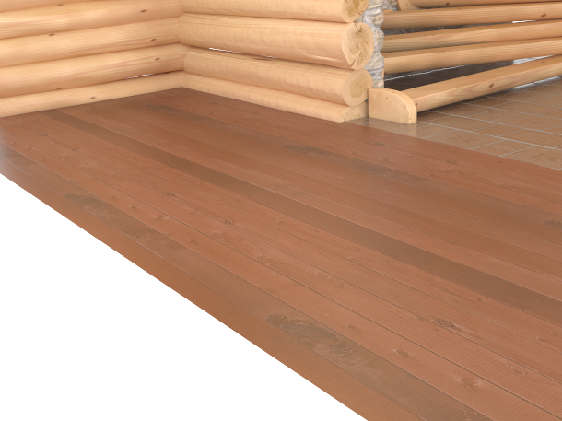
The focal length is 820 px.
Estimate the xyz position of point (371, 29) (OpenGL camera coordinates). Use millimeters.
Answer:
(831, 1662, -7665)

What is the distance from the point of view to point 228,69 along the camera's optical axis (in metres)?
9.15

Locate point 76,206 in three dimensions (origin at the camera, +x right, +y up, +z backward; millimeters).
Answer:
(-1425, 26, -5611)

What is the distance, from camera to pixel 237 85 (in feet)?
29.8

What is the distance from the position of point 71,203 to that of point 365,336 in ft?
9.43

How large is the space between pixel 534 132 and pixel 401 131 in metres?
1.08

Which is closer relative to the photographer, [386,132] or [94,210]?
[94,210]

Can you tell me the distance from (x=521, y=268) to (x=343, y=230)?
1.09m

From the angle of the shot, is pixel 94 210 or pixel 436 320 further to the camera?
pixel 94 210

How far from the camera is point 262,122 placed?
781 centimetres

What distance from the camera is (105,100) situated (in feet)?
31.0

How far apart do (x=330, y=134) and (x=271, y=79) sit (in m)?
1.53

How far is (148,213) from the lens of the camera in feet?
17.7

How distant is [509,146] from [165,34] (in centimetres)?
483

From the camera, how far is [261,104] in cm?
862

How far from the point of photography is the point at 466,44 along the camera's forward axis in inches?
351

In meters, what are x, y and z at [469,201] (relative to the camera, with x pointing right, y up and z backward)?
(1.19, 0.06, -5.27)

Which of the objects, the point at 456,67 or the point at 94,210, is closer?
the point at 94,210

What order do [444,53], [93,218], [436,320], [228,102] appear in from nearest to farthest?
1. [436,320]
2. [93,218]
3. [444,53]
4. [228,102]

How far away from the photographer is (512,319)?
3683 millimetres

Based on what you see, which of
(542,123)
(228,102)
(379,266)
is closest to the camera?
(379,266)

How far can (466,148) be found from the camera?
21.3ft

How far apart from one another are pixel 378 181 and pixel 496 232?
4.11 feet
